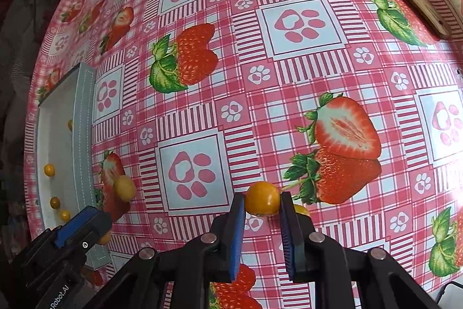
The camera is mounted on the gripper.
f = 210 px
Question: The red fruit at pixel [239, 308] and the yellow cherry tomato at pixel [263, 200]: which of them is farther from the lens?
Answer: red fruit

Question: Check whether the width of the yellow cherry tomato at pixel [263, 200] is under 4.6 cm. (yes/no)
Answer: yes

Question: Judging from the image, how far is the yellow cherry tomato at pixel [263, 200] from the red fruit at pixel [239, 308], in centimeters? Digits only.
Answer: 14.0

